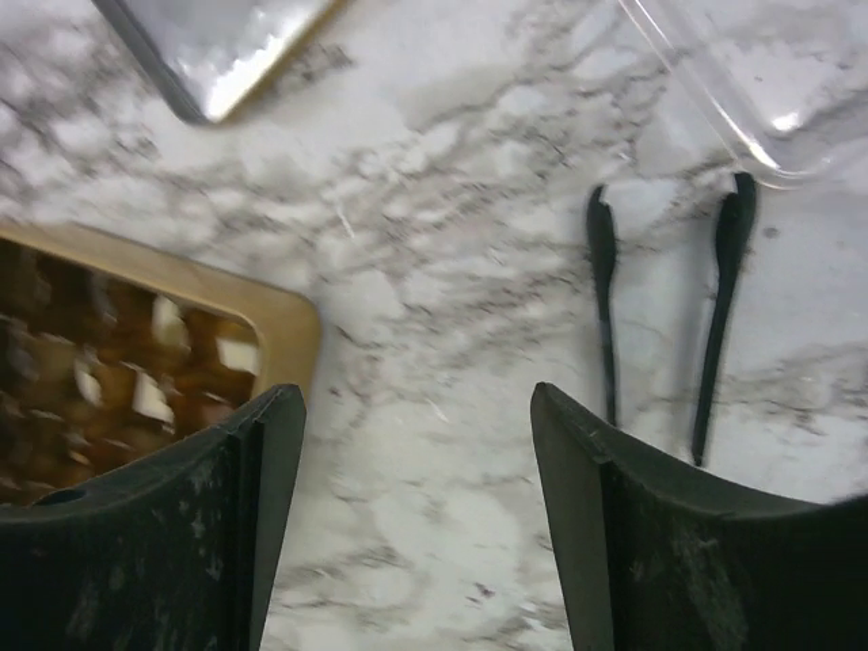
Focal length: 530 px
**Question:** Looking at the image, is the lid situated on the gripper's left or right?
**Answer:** right

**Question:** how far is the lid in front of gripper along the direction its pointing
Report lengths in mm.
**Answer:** 143

